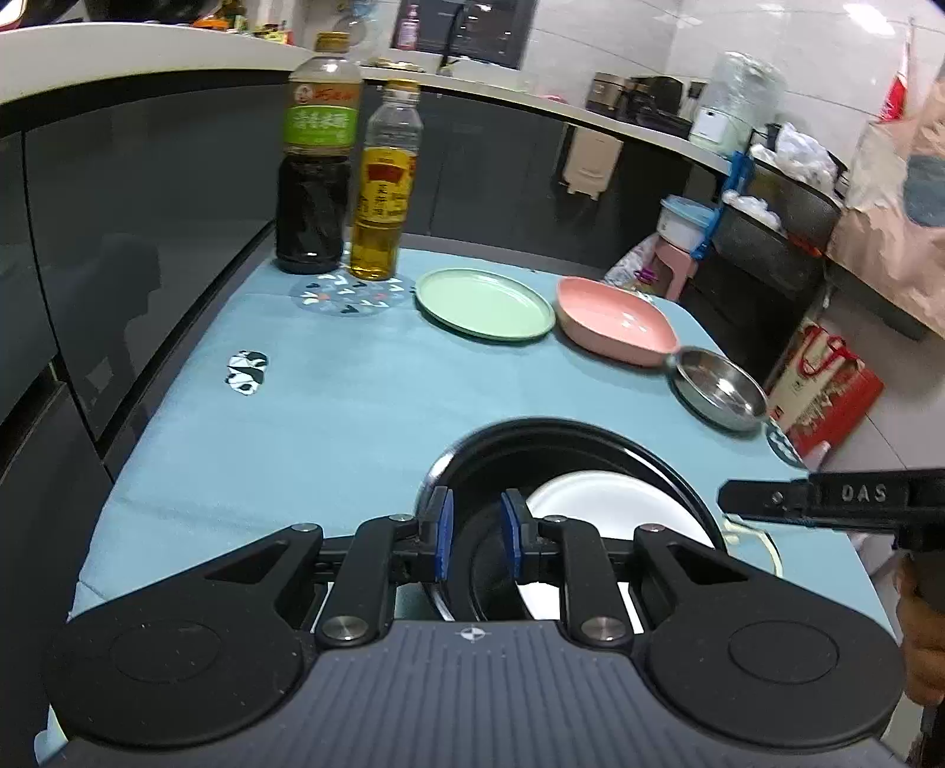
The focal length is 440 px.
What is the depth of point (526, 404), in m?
0.35
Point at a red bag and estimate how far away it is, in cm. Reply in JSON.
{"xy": [827, 390], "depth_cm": 85.8}
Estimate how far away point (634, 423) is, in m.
0.36
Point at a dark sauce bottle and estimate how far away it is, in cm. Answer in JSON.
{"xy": [313, 178], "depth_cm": 37.8}
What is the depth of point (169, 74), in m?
0.27
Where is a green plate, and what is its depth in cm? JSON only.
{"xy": [485, 305], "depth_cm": 45.5}
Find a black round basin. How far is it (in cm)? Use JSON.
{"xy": [561, 427], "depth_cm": 24.6}
